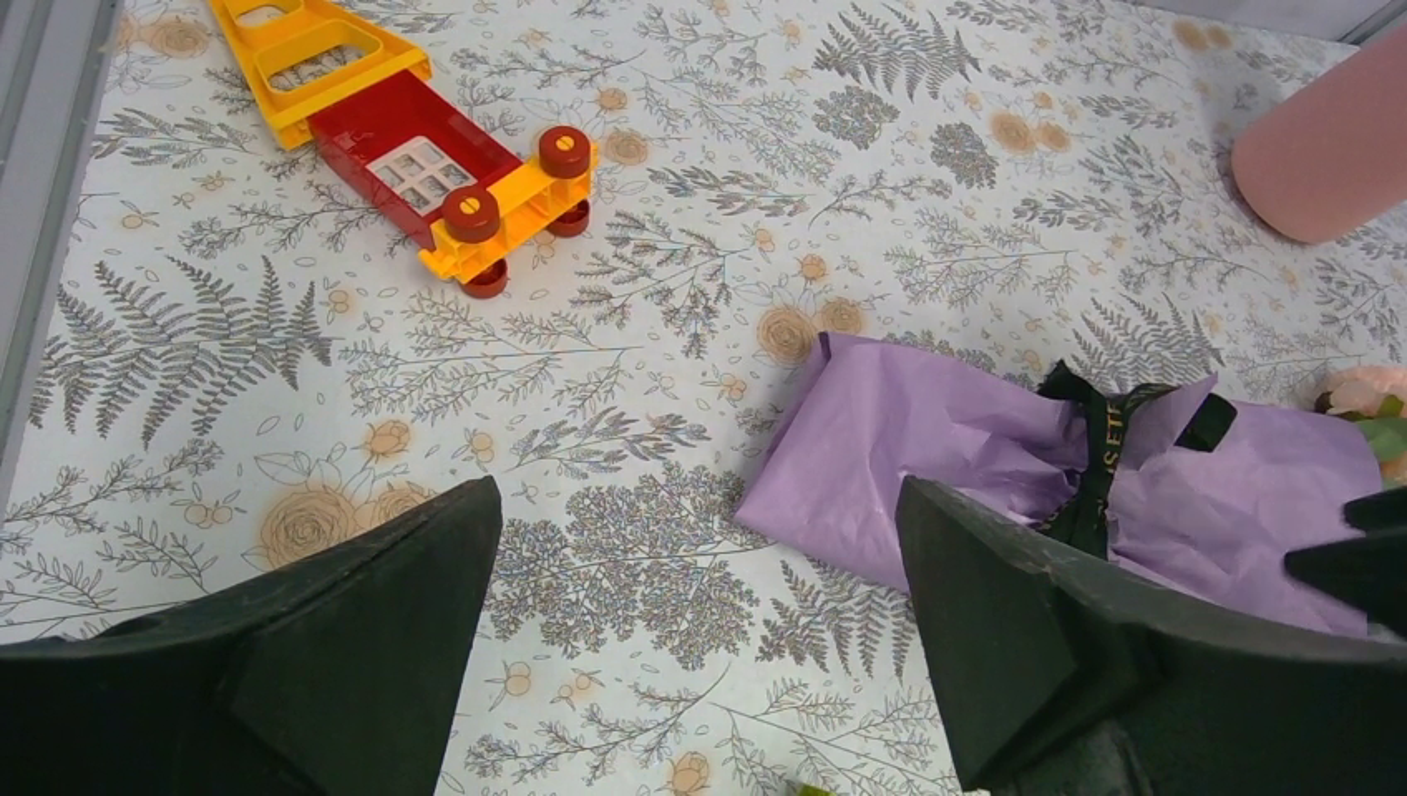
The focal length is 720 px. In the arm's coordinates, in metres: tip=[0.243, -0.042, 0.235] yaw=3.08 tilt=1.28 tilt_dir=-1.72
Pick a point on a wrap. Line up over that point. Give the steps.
Wrap: at (896, 440)
Spot straight below the gripper: (581, 613)
Error right in the image ≈ 0.158 m
Error up in the image ≈ 0.091 m
Image right, in the arm's axes = (cos(yaw), sin(yaw)) = (cos(3.08), sin(3.08)) = (-0.998, 0.062)
Image up, in the arm's axes = (-sin(yaw), cos(yaw)) = (-0.062, -0.998)
Move = error right × image right + error up × image up = 0.158 × (-0.998, 0.062) + 0.091 × (-0.062, -0.998) = (-0.163, -0.081) m
New position = tip + move = (0.243, -0.042) + (-0.163, -0.081) = (0.080, -0.123) m
Distance to move = √((-0.163)² + (-0.081)²) = 0.182 m
Lined up before moving (within 0.02 m)? 0.182 ≥ 0.02, so no
